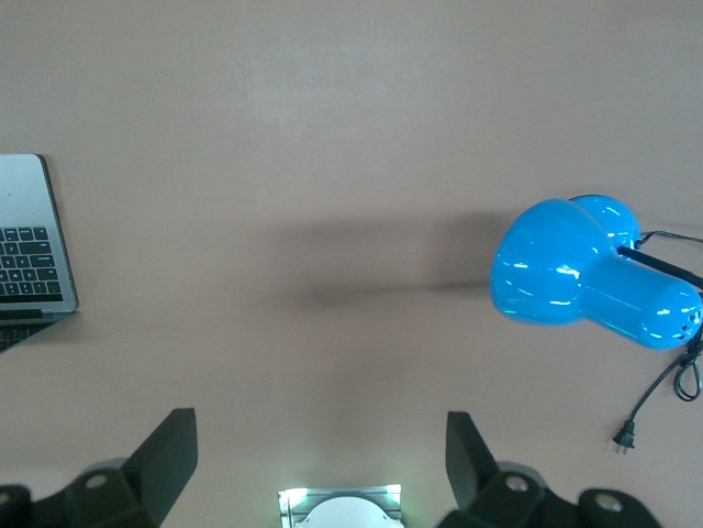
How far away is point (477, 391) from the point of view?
2.077ft

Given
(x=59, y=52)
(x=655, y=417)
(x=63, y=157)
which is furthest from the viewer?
(x=655, y=417)

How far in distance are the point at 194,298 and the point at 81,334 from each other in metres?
0.177

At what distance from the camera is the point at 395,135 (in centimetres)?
52.6

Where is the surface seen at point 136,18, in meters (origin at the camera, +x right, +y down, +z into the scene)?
(-0.252, -0.286, 0.487)

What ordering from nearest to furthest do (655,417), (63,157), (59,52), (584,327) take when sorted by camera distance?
(59,52), (63,157), (584,327), (655,417)

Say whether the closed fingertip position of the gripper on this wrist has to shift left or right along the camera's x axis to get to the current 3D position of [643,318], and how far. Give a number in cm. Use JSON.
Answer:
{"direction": "right", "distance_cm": 20.7}

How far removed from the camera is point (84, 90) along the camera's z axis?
19.99 inches

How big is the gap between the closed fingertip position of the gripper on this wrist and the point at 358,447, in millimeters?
545

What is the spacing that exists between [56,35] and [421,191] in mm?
470

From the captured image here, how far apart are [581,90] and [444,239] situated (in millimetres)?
243

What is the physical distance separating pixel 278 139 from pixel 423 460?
52.7 centimetres

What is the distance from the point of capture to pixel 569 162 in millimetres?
537

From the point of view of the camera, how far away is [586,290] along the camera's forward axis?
1.042 feet

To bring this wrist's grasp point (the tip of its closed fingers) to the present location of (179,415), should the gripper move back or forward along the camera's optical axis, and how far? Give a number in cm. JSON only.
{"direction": "back", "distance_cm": 2.4}

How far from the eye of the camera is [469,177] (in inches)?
21.32

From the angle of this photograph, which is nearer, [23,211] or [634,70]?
[634,70]

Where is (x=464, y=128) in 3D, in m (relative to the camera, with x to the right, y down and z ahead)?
(0.136, -0.170, 0.524)

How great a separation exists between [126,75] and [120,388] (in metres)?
0.435

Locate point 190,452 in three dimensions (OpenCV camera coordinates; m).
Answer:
(-0.056, 0.064, 0.146)

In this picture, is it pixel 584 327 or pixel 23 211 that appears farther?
pixel 584 327

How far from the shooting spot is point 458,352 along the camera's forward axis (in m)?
0.614

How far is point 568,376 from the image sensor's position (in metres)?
0.627

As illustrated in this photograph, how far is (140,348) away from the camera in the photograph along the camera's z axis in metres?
0.607

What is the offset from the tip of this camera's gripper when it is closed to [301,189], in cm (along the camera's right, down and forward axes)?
(-5.7, -15.7, 38.0)

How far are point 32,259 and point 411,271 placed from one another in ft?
1.658
